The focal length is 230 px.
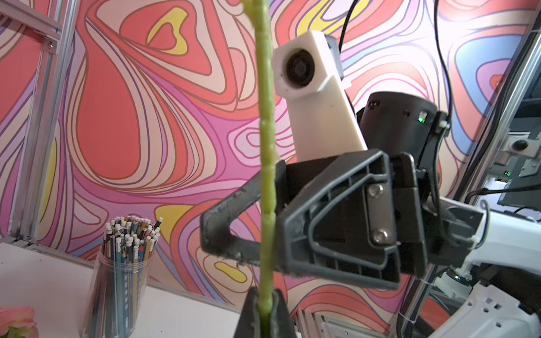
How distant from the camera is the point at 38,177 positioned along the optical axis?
520 millimetres

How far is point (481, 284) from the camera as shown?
358 mm

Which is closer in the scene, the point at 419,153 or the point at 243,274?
the point at 419,153

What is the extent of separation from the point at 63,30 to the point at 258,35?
645mm

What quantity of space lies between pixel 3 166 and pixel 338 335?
0.866 meters

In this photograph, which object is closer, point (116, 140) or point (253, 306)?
point (253, 306)

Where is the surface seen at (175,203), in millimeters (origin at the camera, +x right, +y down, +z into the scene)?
(-240, 82, 564)

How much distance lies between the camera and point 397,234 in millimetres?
142

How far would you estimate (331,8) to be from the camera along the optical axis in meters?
0.515

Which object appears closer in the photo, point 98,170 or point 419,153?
point 419,153

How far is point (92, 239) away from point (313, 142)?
663 millimetres

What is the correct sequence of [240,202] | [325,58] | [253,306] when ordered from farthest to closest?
[325,58]
[240,202]
[253,306]

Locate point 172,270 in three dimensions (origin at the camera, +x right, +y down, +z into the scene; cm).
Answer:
(-26.4, 25.4, 59.5)

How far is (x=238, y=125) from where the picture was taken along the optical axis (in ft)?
1.782

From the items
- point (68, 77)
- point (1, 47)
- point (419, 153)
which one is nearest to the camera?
point (419, 153)

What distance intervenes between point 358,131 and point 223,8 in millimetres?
493

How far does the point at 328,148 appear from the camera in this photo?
0.531 ft

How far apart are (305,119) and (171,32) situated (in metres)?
0.487

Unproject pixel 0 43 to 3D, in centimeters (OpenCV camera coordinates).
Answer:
(-49.2, -21.5, 39.7)

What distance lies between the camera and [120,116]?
20.65 inches

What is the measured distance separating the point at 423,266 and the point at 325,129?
0.317 ft

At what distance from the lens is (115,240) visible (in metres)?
0.333

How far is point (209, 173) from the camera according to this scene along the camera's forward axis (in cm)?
55.7
